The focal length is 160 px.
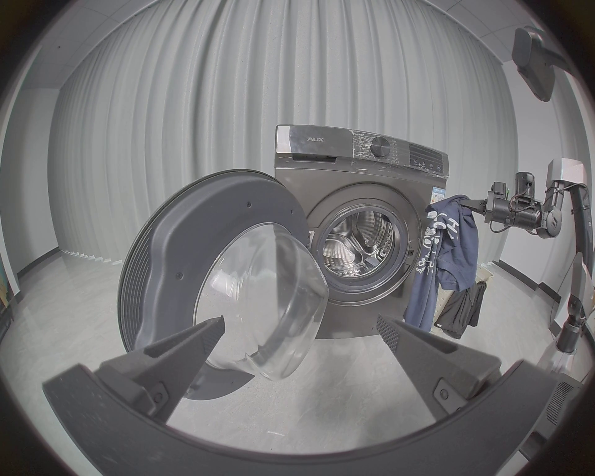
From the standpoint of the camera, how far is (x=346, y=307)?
590 mm

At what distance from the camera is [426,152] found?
0.389 m

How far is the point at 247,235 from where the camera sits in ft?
0.748

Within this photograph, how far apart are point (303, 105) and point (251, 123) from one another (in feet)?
1.049

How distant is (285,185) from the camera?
17.28 inches

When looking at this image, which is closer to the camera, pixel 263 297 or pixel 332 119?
pixel 263 297

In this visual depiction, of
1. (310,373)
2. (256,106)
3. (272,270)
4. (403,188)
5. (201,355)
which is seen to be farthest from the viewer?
(256,106)

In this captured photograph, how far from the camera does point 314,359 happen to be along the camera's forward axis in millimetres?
569

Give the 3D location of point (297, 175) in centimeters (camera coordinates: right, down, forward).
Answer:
(-0.1, -17.1, 42.8)

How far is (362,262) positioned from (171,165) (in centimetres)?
132.3

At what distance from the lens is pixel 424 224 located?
47.1cm

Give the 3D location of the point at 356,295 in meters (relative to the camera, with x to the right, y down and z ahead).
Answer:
(0.223, 0.223, 0.571)

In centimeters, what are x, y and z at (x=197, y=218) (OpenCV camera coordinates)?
(-10.6, -2.0, 15.2)

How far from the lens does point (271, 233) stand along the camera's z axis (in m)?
0.266

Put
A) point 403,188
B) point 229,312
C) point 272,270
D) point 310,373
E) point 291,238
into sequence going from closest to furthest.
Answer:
point 229,312 → point 272,270 → point 291,238 → point 403,188 → point 310,373

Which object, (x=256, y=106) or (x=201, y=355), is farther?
(x=256, y=106)

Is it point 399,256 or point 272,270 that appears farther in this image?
point 399,256

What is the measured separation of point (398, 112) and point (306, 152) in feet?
3.090

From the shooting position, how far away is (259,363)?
17.7 cm

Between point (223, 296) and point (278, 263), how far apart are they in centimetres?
9.9

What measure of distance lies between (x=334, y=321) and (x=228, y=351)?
21.48 inches

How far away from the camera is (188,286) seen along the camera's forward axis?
0.153 meters

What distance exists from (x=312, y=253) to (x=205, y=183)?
39.6 cm
